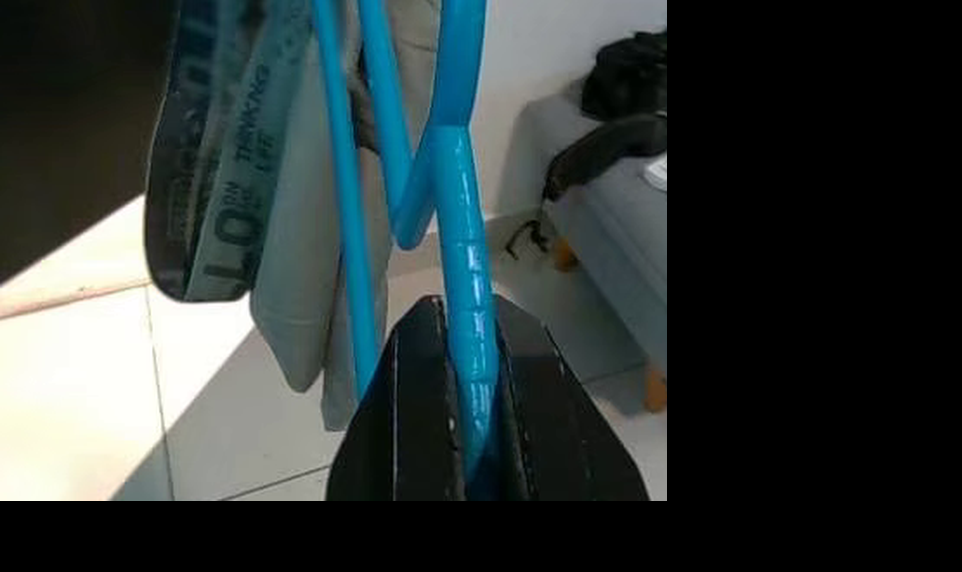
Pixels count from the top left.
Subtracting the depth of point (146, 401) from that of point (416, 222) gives -1.013m.
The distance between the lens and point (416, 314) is 0.089m.
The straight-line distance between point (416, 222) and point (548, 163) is 1.005m.
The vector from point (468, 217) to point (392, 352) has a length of 0.020m.
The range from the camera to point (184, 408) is 1.115m.
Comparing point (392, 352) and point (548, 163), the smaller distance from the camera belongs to point (392, 352).
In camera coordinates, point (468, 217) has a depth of 0.088m.
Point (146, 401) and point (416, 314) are 1.101m apart.
